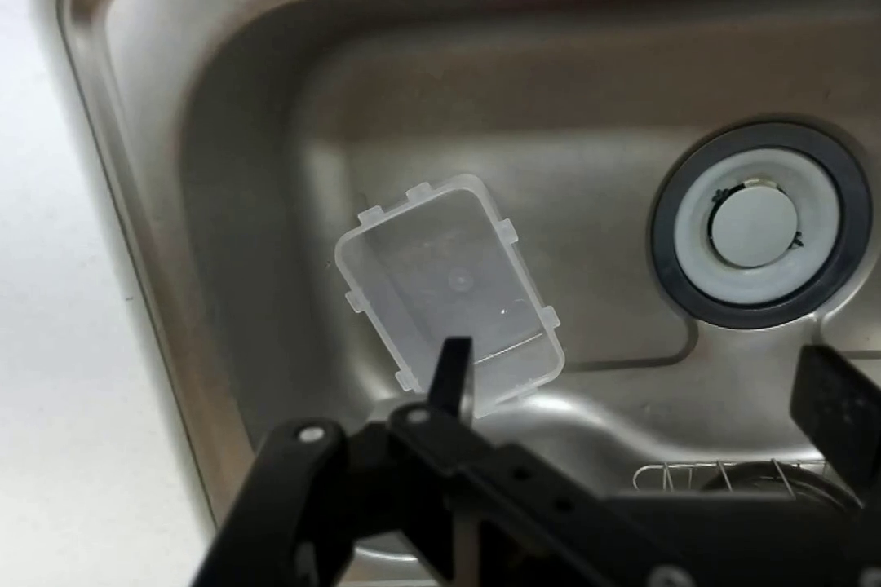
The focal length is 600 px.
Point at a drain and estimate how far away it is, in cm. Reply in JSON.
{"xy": [763, 206], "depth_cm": 53.2}
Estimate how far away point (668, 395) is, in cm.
57.9
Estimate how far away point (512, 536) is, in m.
0.084
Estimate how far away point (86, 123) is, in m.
0.304
